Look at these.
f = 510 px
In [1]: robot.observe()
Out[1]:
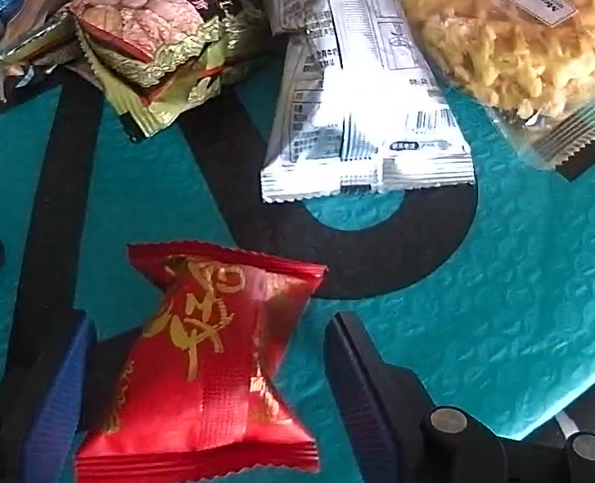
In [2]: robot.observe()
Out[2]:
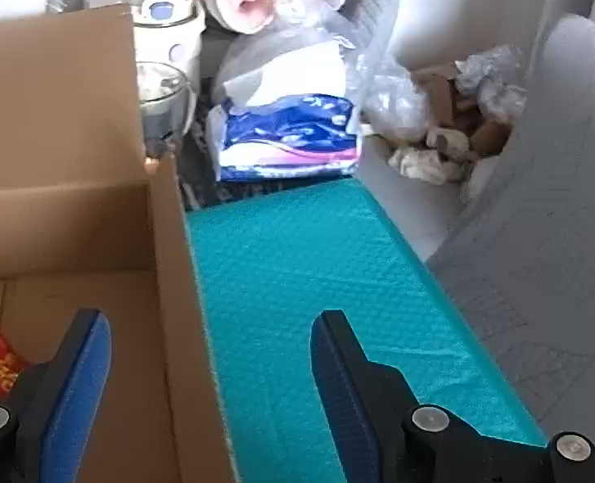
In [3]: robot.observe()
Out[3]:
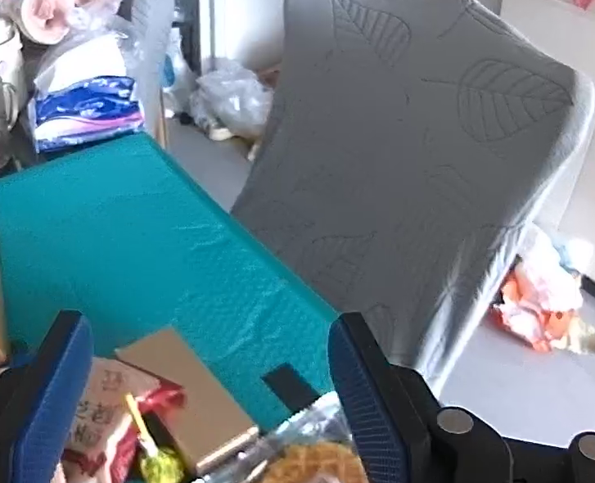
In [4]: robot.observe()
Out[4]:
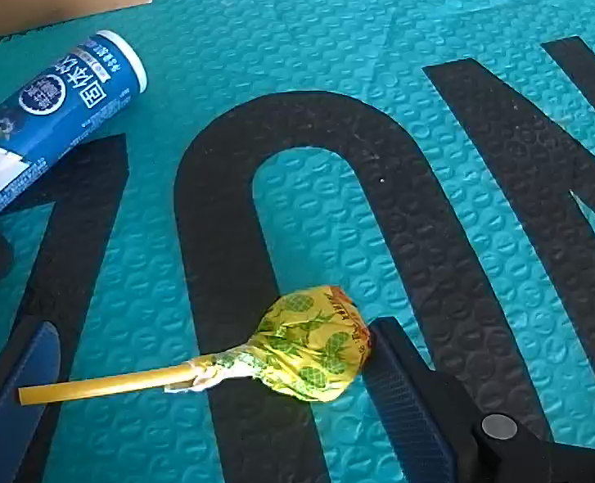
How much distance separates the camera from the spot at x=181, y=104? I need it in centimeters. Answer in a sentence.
In camera coordinates, the spot at x=181, y=104 has a depth of 17.4 cm.
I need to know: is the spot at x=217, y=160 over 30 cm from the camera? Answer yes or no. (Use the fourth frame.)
No
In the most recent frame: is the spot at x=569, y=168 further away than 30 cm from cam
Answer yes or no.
No
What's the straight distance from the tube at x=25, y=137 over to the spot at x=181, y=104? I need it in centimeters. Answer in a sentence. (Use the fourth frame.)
The direct distance between the tube at x=25, y=137 and the spot at x=181, y=104 works out to 5.9 cm.
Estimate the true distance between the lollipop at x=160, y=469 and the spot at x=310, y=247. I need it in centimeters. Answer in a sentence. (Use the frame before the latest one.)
Measured point to point, the lollipop at x=160, y=469 and the spot at x=310, y=247 are 41.0 cm apart.
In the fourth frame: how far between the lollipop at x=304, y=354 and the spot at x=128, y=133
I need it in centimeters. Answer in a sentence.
distance from the lollipop at x=304, y=354 to the spot at x=128, y=133 is roughly 10.7 cm
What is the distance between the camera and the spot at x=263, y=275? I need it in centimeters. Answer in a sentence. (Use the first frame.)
The z-distance from the camera to the spot at x=263, y=275 is 11.7 cm.
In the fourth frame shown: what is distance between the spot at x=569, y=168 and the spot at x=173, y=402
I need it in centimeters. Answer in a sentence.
The distance separating the spot at x=569, y=168 and the spot at x=173, y=402 is roughly 14.5 cm.
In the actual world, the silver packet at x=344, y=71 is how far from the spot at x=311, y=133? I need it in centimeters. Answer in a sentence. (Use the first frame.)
From the silver packet at x=344, y=71 to the spot at x=311, y=133 it is 2.0 cm.
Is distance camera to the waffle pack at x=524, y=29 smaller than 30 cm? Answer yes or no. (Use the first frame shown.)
Yes
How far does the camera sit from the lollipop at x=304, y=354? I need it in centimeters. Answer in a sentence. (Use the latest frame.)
Relative to the camera, the lollipop at x=304, y=354 sits at a depth of 10.6 cm.
